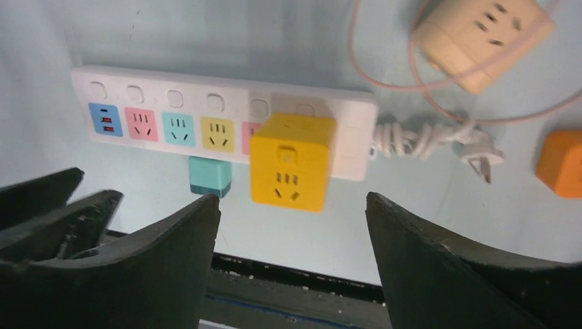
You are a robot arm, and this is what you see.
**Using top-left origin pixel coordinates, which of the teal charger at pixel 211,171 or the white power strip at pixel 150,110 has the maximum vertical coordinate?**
the teal charger

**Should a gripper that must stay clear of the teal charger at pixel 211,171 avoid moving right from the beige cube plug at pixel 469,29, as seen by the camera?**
no

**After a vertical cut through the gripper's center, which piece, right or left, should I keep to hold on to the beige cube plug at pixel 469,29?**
right

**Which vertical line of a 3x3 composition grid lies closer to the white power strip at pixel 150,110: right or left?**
left

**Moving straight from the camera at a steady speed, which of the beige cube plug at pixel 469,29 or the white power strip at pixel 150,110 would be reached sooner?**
the beige cube plug

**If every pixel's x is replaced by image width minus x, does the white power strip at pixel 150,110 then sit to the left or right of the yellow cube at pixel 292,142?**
right

